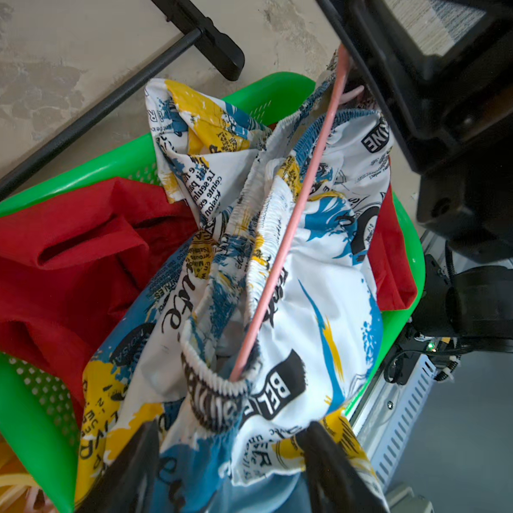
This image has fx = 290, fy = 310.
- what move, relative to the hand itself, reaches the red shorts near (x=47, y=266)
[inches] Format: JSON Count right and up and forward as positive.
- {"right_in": -4.2, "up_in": 0.3, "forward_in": 3.1}
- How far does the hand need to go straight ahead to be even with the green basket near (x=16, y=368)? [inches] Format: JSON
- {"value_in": 2.3}
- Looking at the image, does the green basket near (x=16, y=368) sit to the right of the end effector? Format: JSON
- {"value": false}
